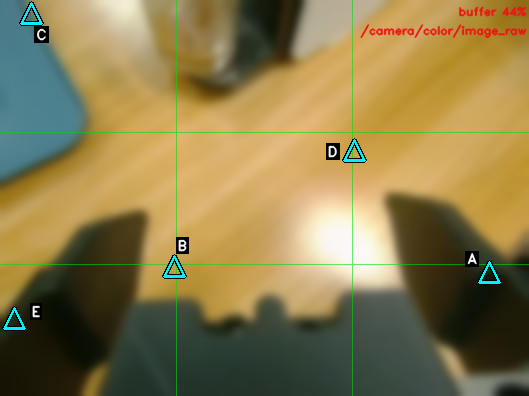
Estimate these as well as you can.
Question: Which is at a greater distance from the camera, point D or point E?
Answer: point D

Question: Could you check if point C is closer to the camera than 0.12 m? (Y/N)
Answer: N

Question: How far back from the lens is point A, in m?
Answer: 0.07 m

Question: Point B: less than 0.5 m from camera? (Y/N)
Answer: Y

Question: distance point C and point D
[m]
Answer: 0.31 m

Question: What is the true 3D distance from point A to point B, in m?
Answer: 0.22 m

